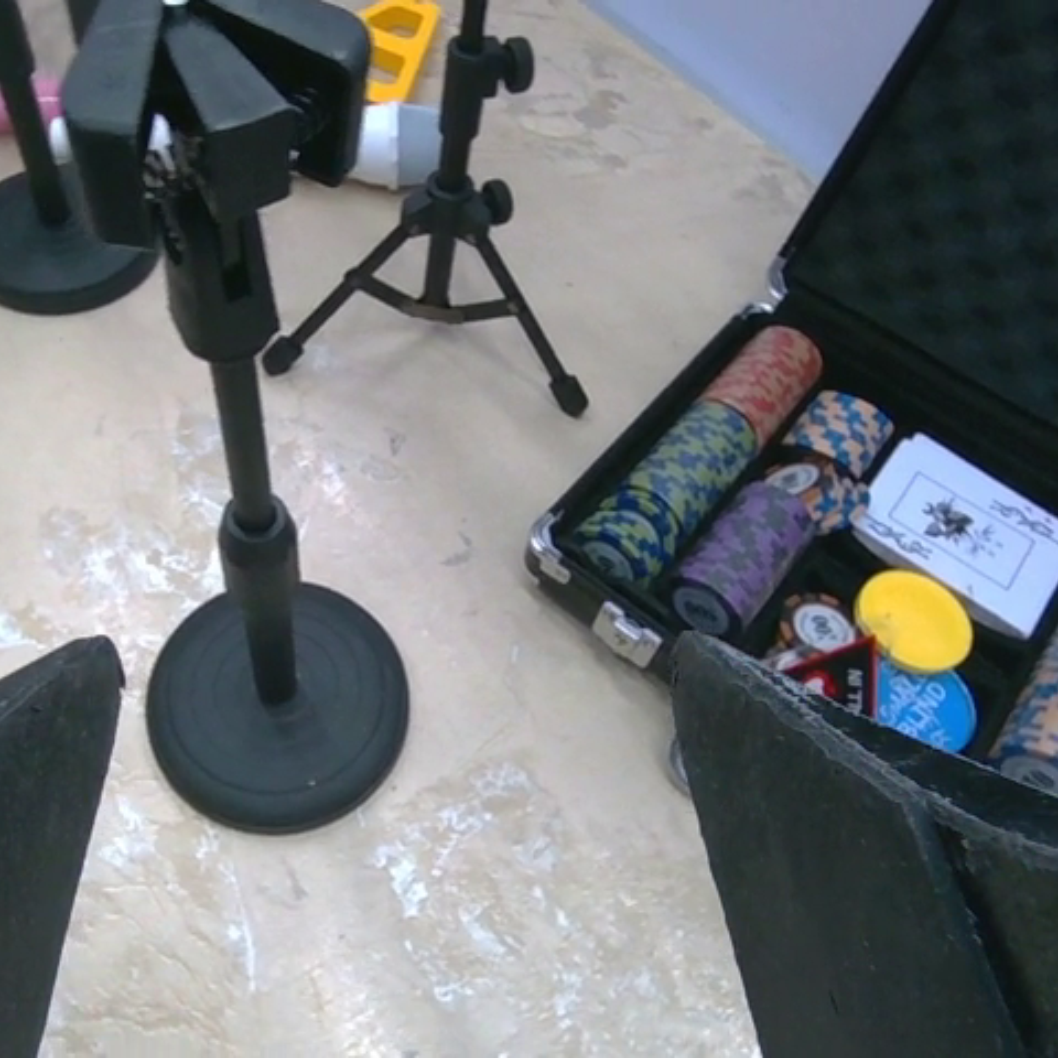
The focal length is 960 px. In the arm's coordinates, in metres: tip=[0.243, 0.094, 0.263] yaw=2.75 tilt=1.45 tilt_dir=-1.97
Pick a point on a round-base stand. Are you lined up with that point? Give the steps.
Round-base stand: at (270, 765)
Where the gripper would land if lowered vertically: (350, 1016)
Offset right in the image ≈ -0.035 m
Offset up in the image ≈ 0.086 m
Image right, in the arm's axes = (cos(yaw), sin(yaw)) = (cos(2.75), sin(2.75)) = (-0.924, 0.382)
Image up, in the arm's axes = (-sin(yaw), cos(yaw)) = (-0.382, -0.924)
Move = offset right × image right + offset up × image up = -0.035 × (-0.924, 0.382) + 0.086 × (-0.382, -0.924) = (-0.001, -0.093) m
Goal = tip + move = (0.243, 0.094) + (-0.001, -0.093) = (0.242, 0.001) m
Length of the move = √((-0.001)² + (-0.093)²) = 0.093 m
Lined up (within 0.02 m)? 0.093 ≥ 0.02, so no
